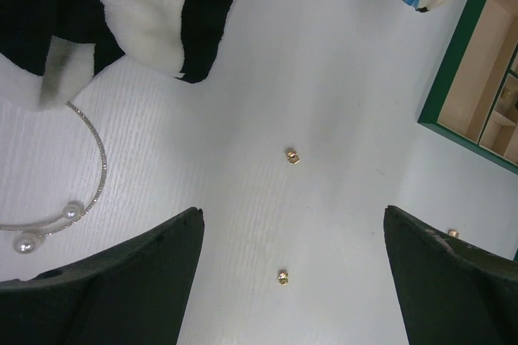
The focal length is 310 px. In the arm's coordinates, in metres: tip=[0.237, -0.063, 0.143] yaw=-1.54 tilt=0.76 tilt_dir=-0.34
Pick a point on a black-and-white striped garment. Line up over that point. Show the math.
Black-and-white striped garment: at (34, 59)
Where the gripper would land: (244, 168)
Gap right in the picture ≈ -0.125 m
Gap up in the picture ≈ 0.080 m
Picture right, in the arm's axes = (cos(yaw), sin(yaw)) = (cos(-1.54), sin(-1.54)) = (0.031, -1.000)
Picture up, in the arm's axes = (-sin(yaw), cos(yaw)) = (1.000, 0.031)
Move = gap right × picture right + gap up × picture up = -0.125 × (0.031, -1.000) + 0.080 × (1.000, 0.031) = (0.076, 0.127) m
Target = tip + move = (0.237, -0.063) + (0.076, 0.127) = (0.313, 0.064) m
Length of the move = √(0.076² + 0.127²) = 0.148 m
Lined up already (within 0.02 m)? 0.148 ≥ 0.02, so no
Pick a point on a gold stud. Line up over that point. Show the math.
Gold stud: at (283, 278)
Where the gripper would land: (244, 168)
Gap right in the picture ≈ 0.036 m
Gap up in the picture ≈ -0.113 m
Picture right, in the arm's axes = (cos(yaw), sin(yaw)) = (cos(-1.54), sin(-1.54)) = (0.031, -1.000)
Picture up, in the arm's axes = (-sin(yaw), cos(yaw)) = (1.000, 0.031)
Move = gap right × picture right + gap up × picture up = 0.036 × (0.031, -1.000) + (-0.113) × (1.000, 0.031) = (-0.112, -0.040) m
Target = tip + move = (0.237, -0.063) + (-0.112, -0.040) = (0.125, -0.103) m
Length of the move = √((-0.112)² + (-0.040)²) = 0.119 m
Lined up already (within 0.02 m)? 0.119 ≥ 0.02, so no
